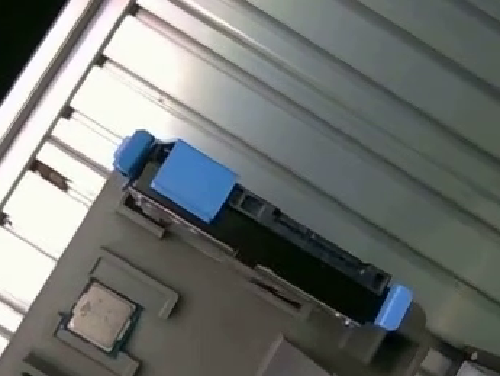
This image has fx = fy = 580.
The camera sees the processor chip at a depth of 34.7 centimetres.
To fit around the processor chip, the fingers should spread 3.4 centimetres.
